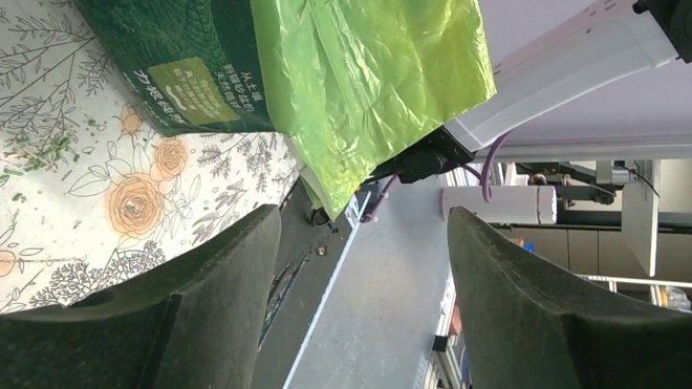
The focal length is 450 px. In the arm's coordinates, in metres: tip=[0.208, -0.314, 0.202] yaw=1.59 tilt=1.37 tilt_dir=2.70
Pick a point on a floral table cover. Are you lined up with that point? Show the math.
Floral table cover: at (69, 199)
Spot straight below the gripper: (25, 219)
Gap right in the picture ≈ 0.020 m
Gap up in the picture ≈ 0.012 m
Picture right, in the arm's axes = (cos(yaw), sin(yaw)) = (cos(1.59), sin(1.59)) = (-0.019, 1.000)
Picture up, in the arm's axes = (-sin(yaw), cos(yaw)) = (-1.000, -0.019)
Move = gap right × picture right + gap up × picture up = 0.020 × (-0.019, 1.000) + 0.012 × (-1.000, -0.019) = (-0.012, 0.020) m
Goal = tip + move = (0.208, -0.314) + (-0.012, 0.020) = (0.196, -0.294) m
Length of the move = √((-0.012)² + 0.020²) = 0.023 m
Lined up (within 0.02 m)? 0.023 ≥ 0.02, so no
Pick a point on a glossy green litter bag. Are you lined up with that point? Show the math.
Glossy green litter bag: at (372, 47)
Spot straight below the gripper: (25, 219)
Gap right in the picture ≈ 0.031 m
Gap up in the picture ≈ 0.072 m
Picture right, in the arm's axes = (cos(yaw), sin(yaw)) = (cos(1.59), sin(1.59)) = (-0.019, 1.000)
Picture up, in the arm's axes = (-sin(yaw), cos(yaw)) = (-1.000, -0.019)
Move = gap right × picture right + gap up × picture up = 0.031 × (-0.019, 1.000) + 0.072 × (-1.000, -0.019) = (-0.073, 0.030) m
Goal = tip + move = (0.208, -0.314) + (-0.073, 0.030) = (0.135, -0.284) m
Length of the move = √((-0.073)² + 0.030²) = 0.079 m
Lined up (within 0.02 m)? 0.079 ≥ 0.02, so no
